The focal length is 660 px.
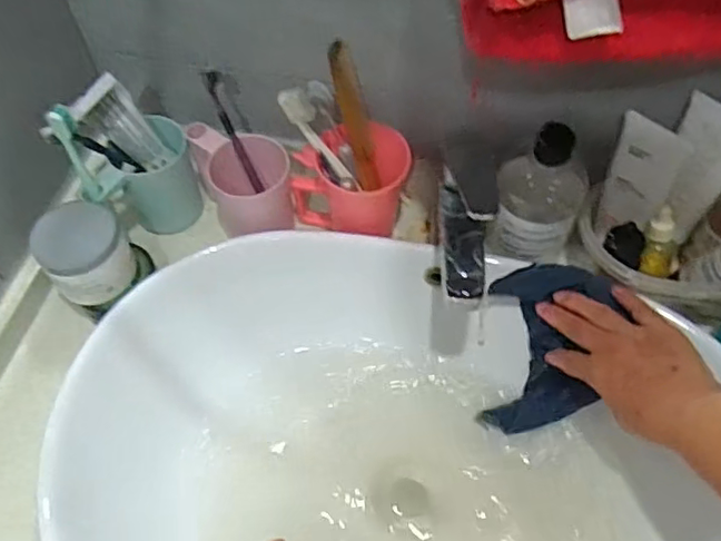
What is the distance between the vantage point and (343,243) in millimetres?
638

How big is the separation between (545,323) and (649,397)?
12.6 cm

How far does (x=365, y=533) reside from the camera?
22.62 inches

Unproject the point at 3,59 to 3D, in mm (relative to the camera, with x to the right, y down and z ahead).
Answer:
(-324, -192, 599)

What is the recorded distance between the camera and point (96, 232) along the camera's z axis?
568mm

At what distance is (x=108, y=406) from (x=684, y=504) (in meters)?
0.482

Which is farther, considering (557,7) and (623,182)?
(623,182)

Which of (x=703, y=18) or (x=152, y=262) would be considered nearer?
(x=703, y=18)

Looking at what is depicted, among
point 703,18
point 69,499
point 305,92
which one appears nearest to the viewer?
point 703,18

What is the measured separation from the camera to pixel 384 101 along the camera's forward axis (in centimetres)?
61.7

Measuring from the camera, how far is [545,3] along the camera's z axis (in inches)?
14.66

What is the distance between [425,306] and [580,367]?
0.159m

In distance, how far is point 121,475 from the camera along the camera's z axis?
0.521m

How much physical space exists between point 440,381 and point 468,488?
10.0 centimetres

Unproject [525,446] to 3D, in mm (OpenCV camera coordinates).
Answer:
(152, 162, 606)

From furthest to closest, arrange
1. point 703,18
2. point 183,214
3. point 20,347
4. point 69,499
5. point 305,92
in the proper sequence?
point 183,214
point 20,347
point 305,92
point 69,499
point 703,18

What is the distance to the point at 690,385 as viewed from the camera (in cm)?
45.5

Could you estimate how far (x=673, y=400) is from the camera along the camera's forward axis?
45.4 centimetres

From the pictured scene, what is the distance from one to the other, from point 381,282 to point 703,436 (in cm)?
31.1

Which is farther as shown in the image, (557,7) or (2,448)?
(2,448)

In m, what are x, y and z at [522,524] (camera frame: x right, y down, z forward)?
(0.140, 0.220, 0.570)

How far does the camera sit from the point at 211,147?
61.6 centimetres

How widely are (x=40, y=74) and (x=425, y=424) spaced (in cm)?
50.0
